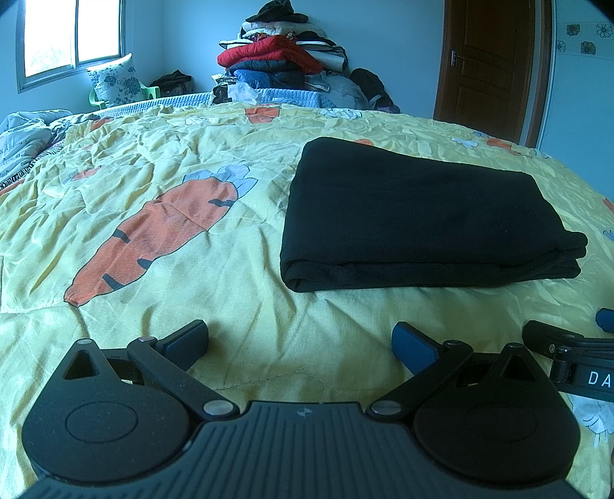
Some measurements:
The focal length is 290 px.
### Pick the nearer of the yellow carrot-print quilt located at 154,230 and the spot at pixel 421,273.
the spot at pixel 421,273

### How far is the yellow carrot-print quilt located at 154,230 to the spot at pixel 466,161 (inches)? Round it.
18 inches

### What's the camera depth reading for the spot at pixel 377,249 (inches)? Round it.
7 inches

